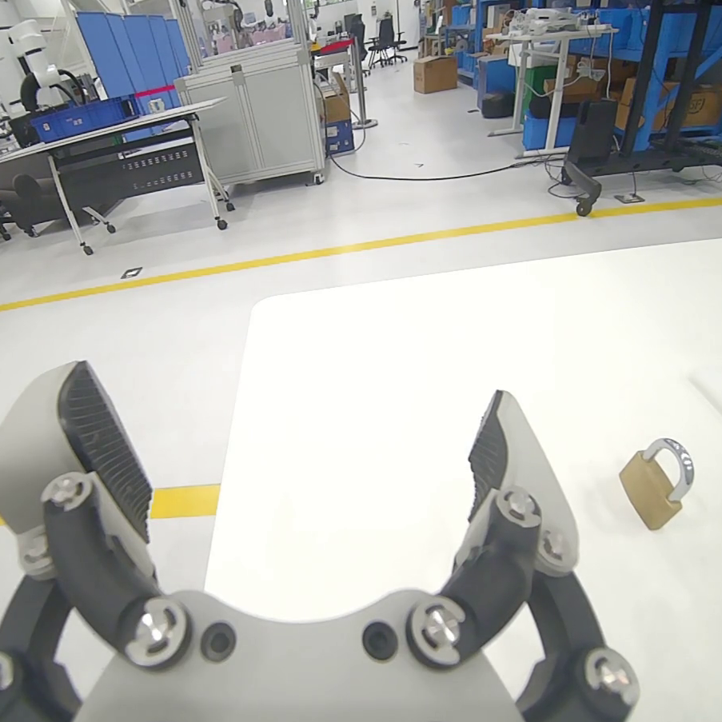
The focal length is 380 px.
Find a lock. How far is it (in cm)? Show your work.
Location: (657, 485)
Endpoints: (641, 450), (680, 509)
Apparent size = √((680 - 641)² + (509 - 450)²) = 71 px
Actual size ≈ 4.2 cm
Depth = focal length · actual size / apparent size = 380 · 4.2 / 71 = 22.5 cm
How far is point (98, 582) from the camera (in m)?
0.064
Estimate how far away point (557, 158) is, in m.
2.572
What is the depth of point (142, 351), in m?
1.724
